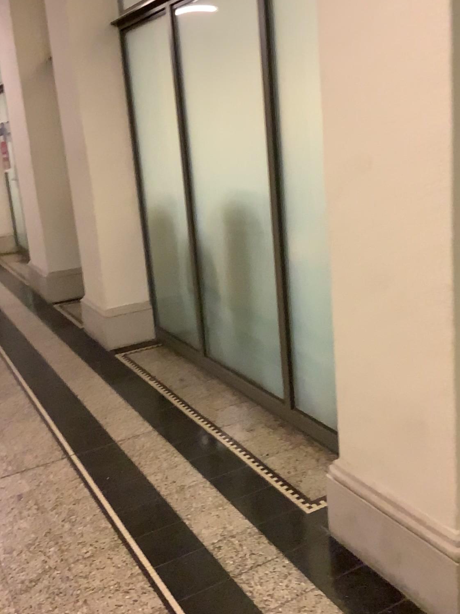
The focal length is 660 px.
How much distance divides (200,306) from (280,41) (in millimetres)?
1794

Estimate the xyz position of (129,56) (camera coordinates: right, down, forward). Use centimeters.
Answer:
(-68, -168, 435)

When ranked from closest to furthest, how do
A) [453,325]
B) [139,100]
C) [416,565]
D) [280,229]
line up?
[453,325], [416,565], [280,229], [139,100]

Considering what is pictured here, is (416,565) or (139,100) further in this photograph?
(139,100)

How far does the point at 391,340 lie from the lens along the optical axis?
1939 mm

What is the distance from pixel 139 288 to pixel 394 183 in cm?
319

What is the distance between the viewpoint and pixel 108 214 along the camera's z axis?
15.0 feet

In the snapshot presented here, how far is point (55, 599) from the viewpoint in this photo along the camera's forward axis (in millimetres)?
2212

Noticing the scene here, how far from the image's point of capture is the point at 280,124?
286cm

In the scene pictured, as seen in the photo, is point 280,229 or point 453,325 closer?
point 453,325

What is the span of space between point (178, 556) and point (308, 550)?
1.48 ft

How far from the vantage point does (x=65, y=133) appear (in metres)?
4.37

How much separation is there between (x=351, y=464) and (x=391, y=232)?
2.80 feet

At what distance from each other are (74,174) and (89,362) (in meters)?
1.27

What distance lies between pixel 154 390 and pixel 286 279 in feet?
4.13

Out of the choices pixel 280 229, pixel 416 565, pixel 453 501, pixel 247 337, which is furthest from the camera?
pixel 247 337

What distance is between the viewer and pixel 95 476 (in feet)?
9.70

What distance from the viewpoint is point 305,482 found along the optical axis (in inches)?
108

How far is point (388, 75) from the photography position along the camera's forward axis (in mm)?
1711

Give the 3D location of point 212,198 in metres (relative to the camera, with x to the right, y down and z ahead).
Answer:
(-0.09, -0.59, 3.58)

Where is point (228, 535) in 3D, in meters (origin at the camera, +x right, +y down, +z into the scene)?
(0.00, 0.83, 2.45)

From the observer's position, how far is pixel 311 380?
9.87 feet
